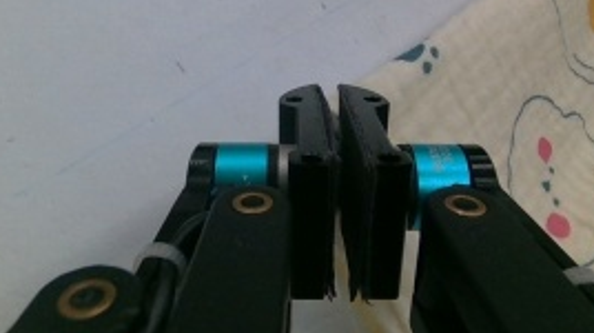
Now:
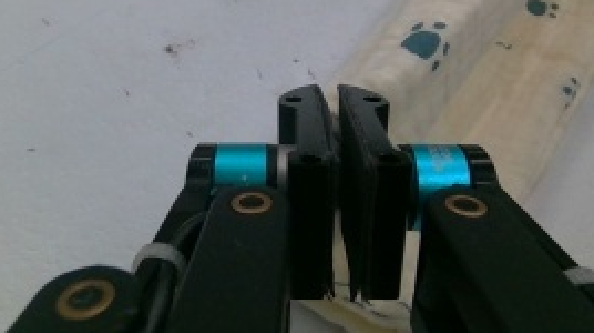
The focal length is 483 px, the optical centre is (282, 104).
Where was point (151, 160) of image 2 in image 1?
hidden
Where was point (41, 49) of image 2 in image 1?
[176, 105]
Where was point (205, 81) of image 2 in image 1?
hidden
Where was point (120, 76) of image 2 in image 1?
hidden
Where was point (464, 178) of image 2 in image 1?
on the gripper
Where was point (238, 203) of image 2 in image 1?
on the gripper
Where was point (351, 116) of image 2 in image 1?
on the gripper
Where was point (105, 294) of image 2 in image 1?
on the gripper
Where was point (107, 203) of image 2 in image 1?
out of view
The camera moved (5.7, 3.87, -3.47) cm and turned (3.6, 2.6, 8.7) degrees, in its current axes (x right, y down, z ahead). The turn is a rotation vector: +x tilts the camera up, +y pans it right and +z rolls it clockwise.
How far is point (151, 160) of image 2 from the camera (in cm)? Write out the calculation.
In image 1: hidden, so can't triangulate
Depth by eye ≈ 16.7 cm
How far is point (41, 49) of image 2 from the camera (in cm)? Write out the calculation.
In image 1: (176, 105)
Lens distortion: small
With the camera's turn undone = (176, 105) rotated by (-3.6, -2.6, -8.7) degrees = (156, 153)
Disparity in x = 156 − 41 = 115 px
Pixels from centre = 156 − 282 = -126 px
Depth = (focal length × move right − pixels from centre × move ahead) / disparity = (483 × 5.7 − (-126) × (-3.47)) / 115 = (2753.1 − 437.22) / 115 = 2315.88 / 115 = 20.1 cm
